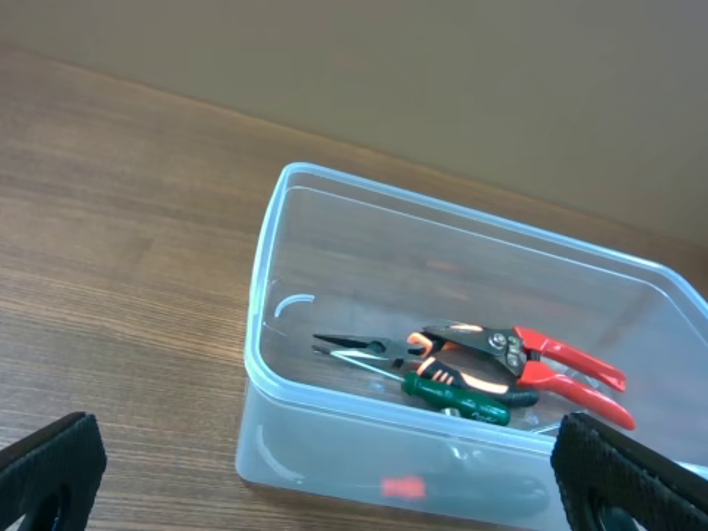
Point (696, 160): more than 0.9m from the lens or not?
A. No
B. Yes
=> A
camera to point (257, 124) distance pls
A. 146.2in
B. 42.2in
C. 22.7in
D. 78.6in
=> C
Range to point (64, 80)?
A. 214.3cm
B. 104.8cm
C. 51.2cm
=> C
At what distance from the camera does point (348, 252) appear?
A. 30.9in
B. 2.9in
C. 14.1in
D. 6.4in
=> C
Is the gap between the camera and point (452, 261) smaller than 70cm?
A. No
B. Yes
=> B
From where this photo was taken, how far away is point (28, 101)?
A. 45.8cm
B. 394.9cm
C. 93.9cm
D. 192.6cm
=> A
